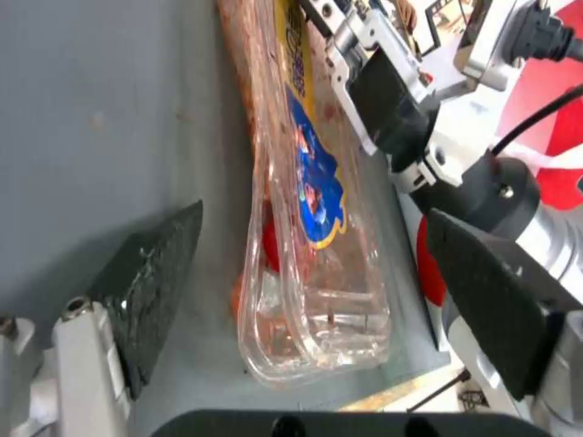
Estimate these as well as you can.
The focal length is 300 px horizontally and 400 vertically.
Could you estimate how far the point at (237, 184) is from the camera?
Around 6.3 inches.
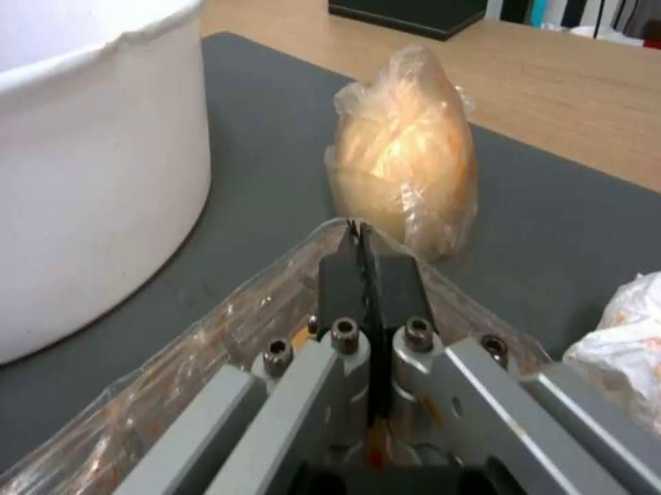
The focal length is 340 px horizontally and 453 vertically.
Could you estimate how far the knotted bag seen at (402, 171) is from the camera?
Around 6.7 inches.
